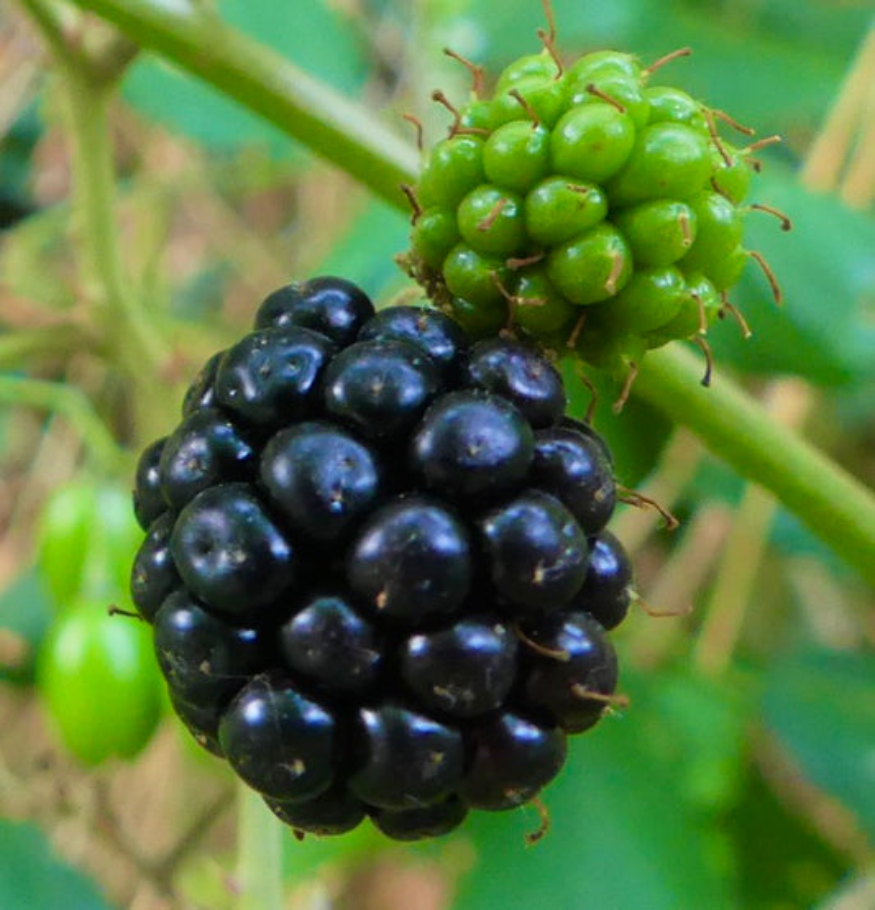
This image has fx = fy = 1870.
Operator: To grasp the ripe black blackberry at 378,564, what opening width is needed (centimetres)? No need to be exact.
Robot: 2
Operator: is the unripe green blackberry at 583,207 over 3 centimetres wide
True or false?
Robot: False.
Operator: Depth reading at the unripe green blackberry at 583,207 (centimetres)? No need to be exact.
Robot: 8
Operator: Checking: how far is the ripe black blackberry at 378,564 from the unripe green blackberry at 583,207 (centimetres)? No need to be exact.
Robot: 2
